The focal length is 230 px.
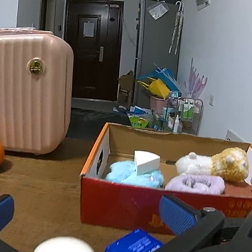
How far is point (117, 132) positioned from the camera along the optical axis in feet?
1.52

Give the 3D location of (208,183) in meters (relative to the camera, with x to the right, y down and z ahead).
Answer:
(0.122, 0.081, 0.311)

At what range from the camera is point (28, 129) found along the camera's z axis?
15.58 inches

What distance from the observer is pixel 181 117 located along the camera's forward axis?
194.7cm

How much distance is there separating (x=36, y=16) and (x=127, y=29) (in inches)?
81.78

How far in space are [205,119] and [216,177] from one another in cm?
169.7

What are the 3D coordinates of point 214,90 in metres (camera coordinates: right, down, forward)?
(0.730, -0.295, 1.756)

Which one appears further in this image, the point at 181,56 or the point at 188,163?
the point at 181,56

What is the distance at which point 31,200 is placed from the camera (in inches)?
11.60

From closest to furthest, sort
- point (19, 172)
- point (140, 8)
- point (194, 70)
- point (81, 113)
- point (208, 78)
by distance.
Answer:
point (19, 172) → point (81, 113) → point (208, 78) → point (194, 70) → point (140, 8)

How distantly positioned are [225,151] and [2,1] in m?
2.79

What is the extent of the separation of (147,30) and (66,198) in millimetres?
2805

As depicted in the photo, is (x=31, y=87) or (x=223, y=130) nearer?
(x=31, y=87)

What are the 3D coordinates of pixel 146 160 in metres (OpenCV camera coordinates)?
(0.031, 0.051, 0.338)

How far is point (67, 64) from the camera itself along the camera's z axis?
1.368 ft

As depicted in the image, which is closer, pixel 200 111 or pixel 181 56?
pixel 200 111

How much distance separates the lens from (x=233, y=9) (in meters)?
1.38

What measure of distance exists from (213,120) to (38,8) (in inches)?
108.37

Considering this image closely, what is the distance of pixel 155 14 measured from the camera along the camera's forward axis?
8.825ft

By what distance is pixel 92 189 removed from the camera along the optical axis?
24.9cm

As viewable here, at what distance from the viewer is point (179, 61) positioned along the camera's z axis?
2848 mm

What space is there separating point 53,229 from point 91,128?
99.8 centimetres

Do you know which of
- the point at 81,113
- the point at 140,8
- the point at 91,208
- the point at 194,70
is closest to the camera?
the point at 91,208
